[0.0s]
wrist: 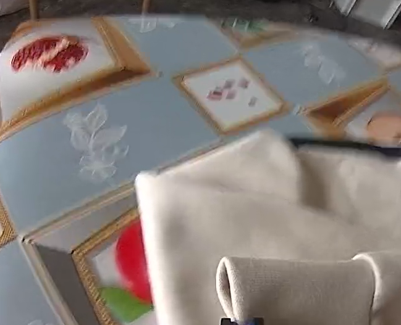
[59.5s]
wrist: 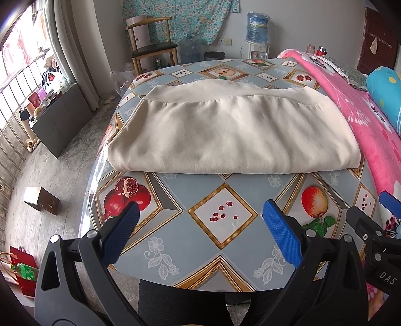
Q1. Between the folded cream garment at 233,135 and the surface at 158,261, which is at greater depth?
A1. The folded cream garment at 233,135

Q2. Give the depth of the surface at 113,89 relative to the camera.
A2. 134.6 centimetres

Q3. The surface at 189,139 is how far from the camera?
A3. 27.2 centimetres

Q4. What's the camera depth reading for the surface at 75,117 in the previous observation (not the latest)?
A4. 23.7 centimetres

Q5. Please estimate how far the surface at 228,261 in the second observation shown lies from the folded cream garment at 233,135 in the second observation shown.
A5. 20.3 centimetres

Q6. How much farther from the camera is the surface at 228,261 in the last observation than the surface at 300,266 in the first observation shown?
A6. 2.8 centimetres

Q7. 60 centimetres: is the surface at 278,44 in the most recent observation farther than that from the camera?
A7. Yep

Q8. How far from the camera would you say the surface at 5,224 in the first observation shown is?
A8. 18.4 centimetres

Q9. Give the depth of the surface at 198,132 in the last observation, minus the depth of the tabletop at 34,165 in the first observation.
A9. 7.2 centimetres

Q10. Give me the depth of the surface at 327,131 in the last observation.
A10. 26.9 centimetres

